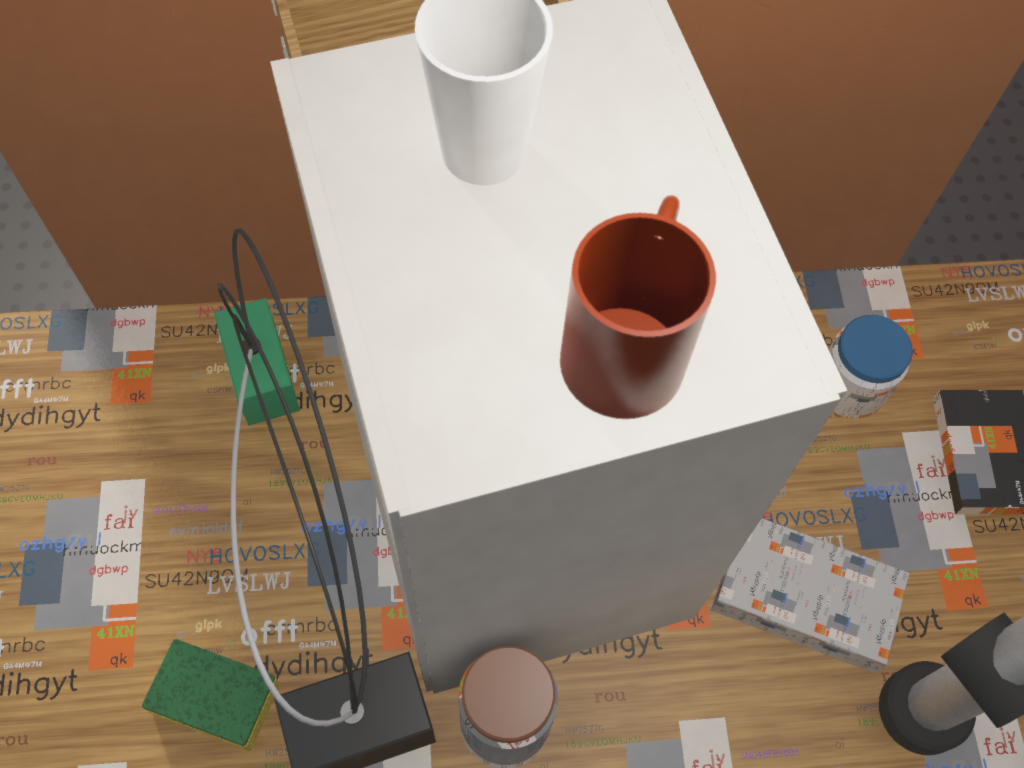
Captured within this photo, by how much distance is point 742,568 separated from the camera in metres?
1.074

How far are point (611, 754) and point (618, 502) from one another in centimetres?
42.3

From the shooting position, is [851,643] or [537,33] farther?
[851,643]

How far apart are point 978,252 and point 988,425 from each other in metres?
1.340

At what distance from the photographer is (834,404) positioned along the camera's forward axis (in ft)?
2.150

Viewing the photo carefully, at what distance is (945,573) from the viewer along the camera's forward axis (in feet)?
3.658

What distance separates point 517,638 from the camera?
95.1 cm

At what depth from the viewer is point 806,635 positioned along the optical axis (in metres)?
1.051

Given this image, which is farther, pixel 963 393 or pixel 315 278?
pixel 315 278

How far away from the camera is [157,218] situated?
1417mm

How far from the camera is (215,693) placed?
1.014m

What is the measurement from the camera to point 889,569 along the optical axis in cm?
107.7

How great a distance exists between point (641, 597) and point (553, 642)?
0.103 m

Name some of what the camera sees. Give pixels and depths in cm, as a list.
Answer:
- box [983, 449]: 114.9 cm

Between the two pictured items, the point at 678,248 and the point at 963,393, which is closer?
the point at 678,248

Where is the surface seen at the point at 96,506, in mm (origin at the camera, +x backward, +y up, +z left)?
(-1123, -119, 405)

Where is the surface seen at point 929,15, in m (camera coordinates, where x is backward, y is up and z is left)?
(-1.197, 0.383, -0.434)

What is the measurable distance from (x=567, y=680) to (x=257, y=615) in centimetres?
29.6
